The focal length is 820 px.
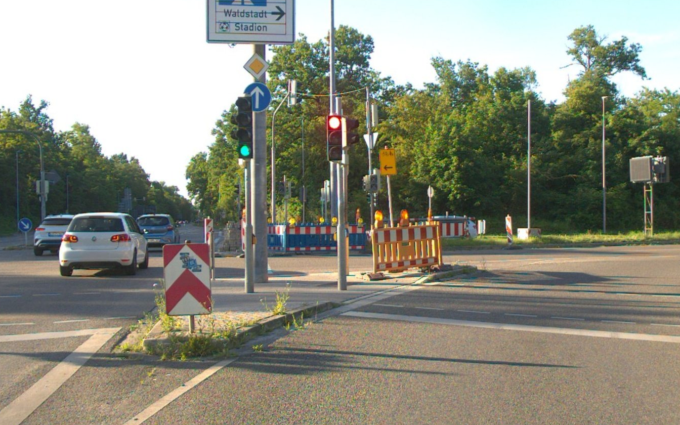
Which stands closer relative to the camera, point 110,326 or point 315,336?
point 315,336

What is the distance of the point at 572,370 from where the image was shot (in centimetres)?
803

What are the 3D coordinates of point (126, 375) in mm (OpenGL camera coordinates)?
(-2023, -1472, -7776)

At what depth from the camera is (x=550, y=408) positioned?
6528 millimetres

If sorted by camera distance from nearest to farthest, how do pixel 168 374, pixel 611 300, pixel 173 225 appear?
pixel 168 374
pixel 611 300
pixel 173 225

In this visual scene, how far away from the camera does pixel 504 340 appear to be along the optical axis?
9.79 metres

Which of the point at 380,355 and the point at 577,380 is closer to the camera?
the point at 577,380

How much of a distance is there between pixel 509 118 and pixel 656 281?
57.1 m

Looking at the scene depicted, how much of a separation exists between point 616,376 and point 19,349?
6.31m

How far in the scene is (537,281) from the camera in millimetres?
17647

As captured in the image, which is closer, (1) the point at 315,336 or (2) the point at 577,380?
(2) the point at 577,380

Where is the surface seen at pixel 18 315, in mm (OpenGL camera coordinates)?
(-4723, -1442, -12120)

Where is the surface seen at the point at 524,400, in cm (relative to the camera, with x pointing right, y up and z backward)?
(153, -148, -670)

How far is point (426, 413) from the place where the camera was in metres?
6.28

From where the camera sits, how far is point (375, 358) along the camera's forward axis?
841 centimetres

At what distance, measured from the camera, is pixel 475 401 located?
265 inches

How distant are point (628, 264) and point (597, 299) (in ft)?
30.4

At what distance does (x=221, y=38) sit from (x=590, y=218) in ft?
171

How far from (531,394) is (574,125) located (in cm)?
6902

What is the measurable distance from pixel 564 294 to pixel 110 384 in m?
10.3

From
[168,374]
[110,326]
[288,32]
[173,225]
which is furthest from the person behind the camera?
[173,225]

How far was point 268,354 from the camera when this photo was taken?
850 centimetres

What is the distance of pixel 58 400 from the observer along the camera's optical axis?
6638 millimetres
